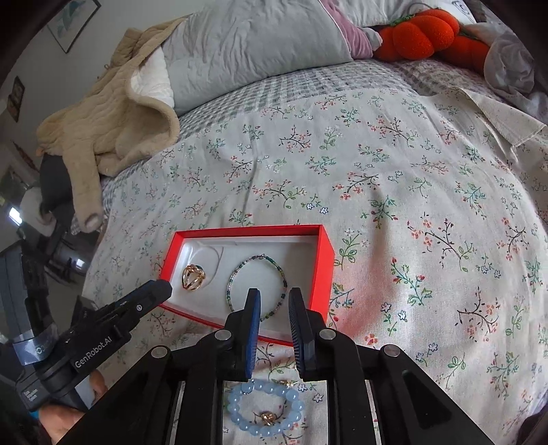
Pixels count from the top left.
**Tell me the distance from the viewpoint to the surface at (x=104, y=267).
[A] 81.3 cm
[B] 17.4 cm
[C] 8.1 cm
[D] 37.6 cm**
D

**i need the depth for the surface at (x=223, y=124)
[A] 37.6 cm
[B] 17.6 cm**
A

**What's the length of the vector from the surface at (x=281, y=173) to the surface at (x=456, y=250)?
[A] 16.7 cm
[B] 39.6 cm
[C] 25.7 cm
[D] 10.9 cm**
C

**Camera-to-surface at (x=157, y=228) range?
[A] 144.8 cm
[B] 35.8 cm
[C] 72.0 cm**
B

